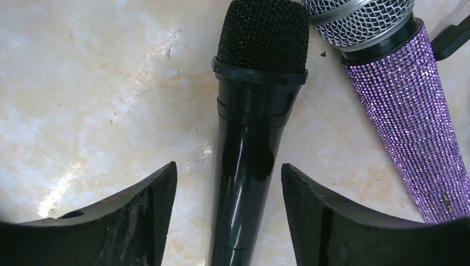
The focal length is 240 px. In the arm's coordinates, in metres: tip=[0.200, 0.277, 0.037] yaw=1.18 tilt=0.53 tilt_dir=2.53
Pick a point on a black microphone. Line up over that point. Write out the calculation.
Black microphone: pixel (252, 149)
Going straight down, the gripper lands at: (228, 167)
Gap right in the picture: about 0.010 m
Gap up in the picture: about 0.021 m
Picture right, in the arm's axes = (cos(yaw), sin(yaw)) = (cos(1.18), sin(1.18)) = (0.381, 0.925)
Picture up, in the arm's axes = (-sin(yaw), cos(yaw)) = (-0.925, 0.381)
Move = gap right * picture right + gap up * picture up = 0.010 * (0.381, 0.925) + 0.021 * (-0.925, 0.381) = (-0.016, 0.017) m
Target = tip + move = (0.200, 0.277) + (-0.016, 0.017) = (0.184, 0.294) m
Distance to move = sqrt((-0.016)^2 + 0.017^2) = 0.023 m
Lined up before moving (within 0.02 m)? 0.023 >= 0.02, so no
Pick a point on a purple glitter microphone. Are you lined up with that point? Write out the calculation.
Purple glitter microphone: pixel (409, 111)
Going straight down, the gripper lands at: (228, 167)
Gap right in the picture: about 0.100 m
Gap up in the picture: about 0.038 m
Picture right, in the arm's axes = (cos(yaw), sin(yaw)) = (cos(1.18), sin(1.18)) = (0.381, 0.925)
Picture up, in the arm's axes = (-sin(yaw), cos(yaw)) = (-0.925, 0.381)
Move = gap right * picture right + gap up * picture up = 0.100 * (0.381, 0.925) + 0.038 * (-0.925, 0.381) = (0.003, 0.107) m
Target = tip + move = (0.200, 0.277) + (0.003, 0.107) = (0.203, 0.384) m
Distance to move = sqrt(0.003^2 + 0.107^2) = 0.107 m
Lined up (within 0.02 m)? 0.107 >= 0.02, so no
